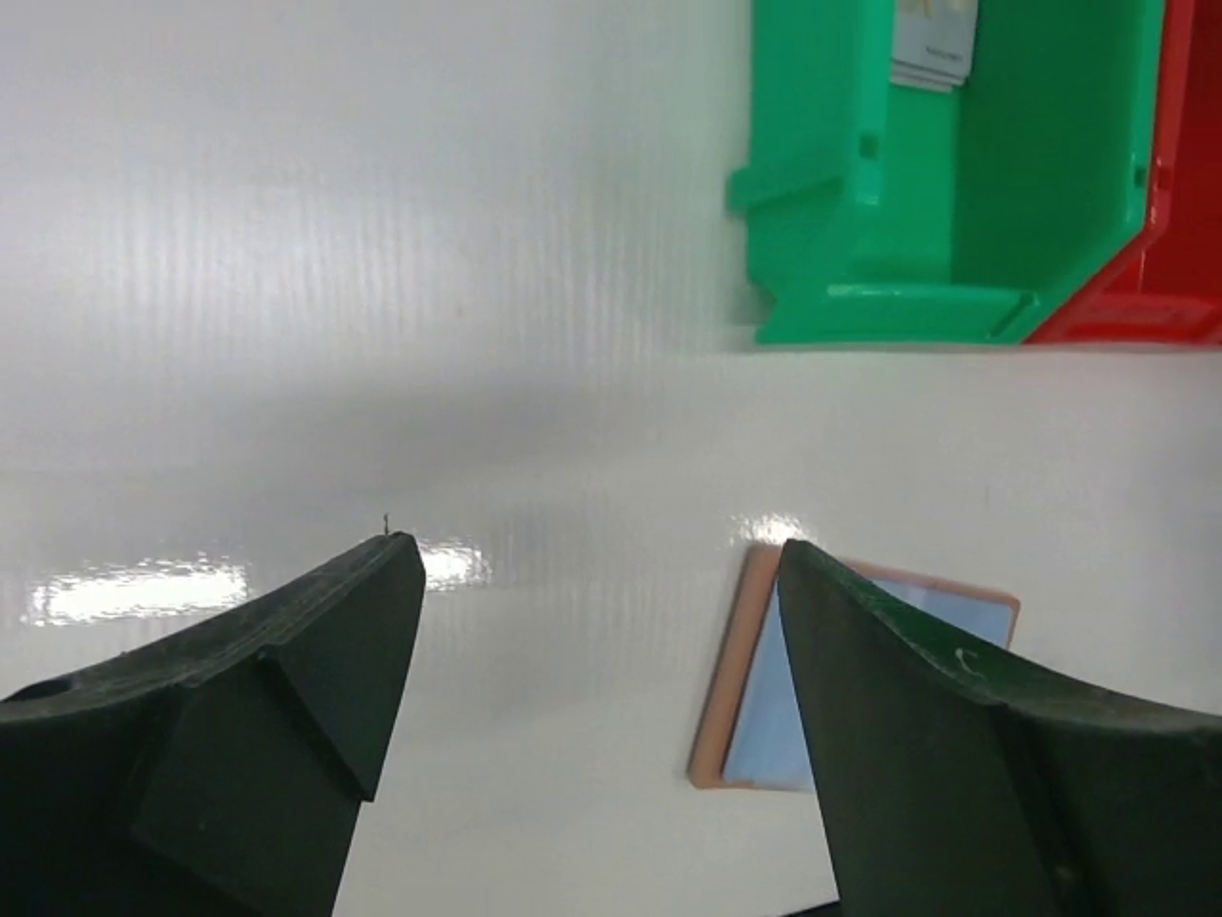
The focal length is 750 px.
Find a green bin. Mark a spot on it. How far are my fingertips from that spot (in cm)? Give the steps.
Where the fingertips would meet: at (596, 547), depth ≈ 15.0 cm
Green bin: at (919, 214), depth ≈ 30.9 cm
Ahead = object depth - fingertip depth = 30.9 - 15.0 = 15.9 cm
Right of the fingertips ≈ 13.0 cm
Down from the fingertips ≈ -12.1 cm
Total distance = sqrt(ahead^2 + right^2 + down^2) = sqrt(15.9^2 + 13.0^2 + (-12.1)^2) = 23.8 cm
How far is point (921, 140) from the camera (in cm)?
30.4
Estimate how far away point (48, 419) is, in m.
0.216
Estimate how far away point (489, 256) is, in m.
0.254
